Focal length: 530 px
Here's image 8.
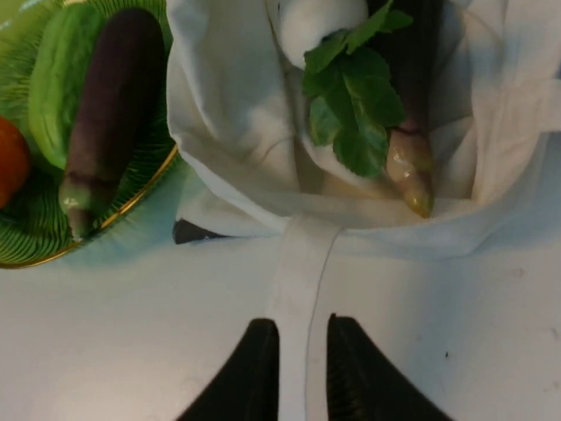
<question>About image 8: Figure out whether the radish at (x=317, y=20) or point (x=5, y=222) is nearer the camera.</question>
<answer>the radish at (x=317, y=20)</answer>
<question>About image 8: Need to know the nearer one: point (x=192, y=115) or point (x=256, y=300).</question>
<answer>point (x=192, y=115)</answer>
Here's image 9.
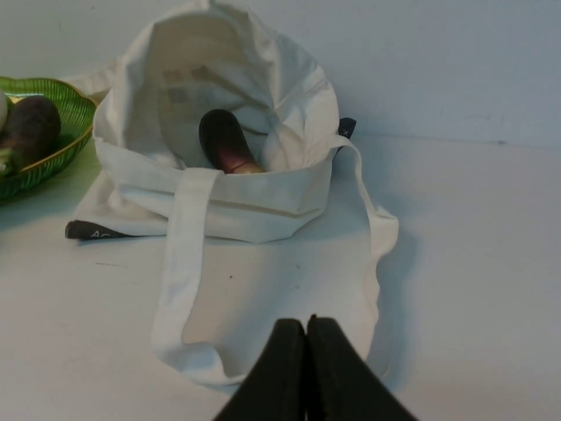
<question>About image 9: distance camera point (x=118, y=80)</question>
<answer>approx. 39.8 centimeters</answer>
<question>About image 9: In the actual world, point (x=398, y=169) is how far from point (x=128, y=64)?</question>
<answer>approx. 24.9 centimeters</answer>
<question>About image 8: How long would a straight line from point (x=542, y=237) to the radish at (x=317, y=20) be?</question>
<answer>approx. 15.6 centimeters</answer>
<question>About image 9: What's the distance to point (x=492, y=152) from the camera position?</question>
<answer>approx. 52.3 centimeters</answer>
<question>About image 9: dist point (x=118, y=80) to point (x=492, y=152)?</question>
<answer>approx. 35.4 centimeters</answer>
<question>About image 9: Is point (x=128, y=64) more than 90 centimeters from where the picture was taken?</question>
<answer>no</answer>
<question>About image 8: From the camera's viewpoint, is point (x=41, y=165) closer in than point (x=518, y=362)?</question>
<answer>no</answer>
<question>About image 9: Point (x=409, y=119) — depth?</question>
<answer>approx. 54.1 centimeters</answer>
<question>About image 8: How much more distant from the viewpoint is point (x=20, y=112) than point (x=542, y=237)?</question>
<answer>approx. 10.3 centimeters</answer>
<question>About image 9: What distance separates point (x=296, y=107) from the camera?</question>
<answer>approx. 44.5 centimeters</answer>
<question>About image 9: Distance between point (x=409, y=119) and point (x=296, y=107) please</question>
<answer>approx. 15.2 centimeters</answer>
